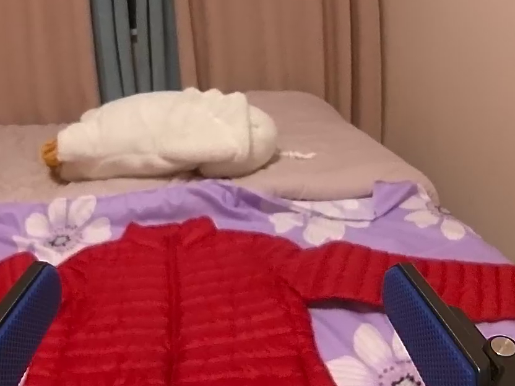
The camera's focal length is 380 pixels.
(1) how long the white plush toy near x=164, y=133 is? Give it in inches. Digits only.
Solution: 20.7
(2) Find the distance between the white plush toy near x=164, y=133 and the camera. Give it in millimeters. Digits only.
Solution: 848
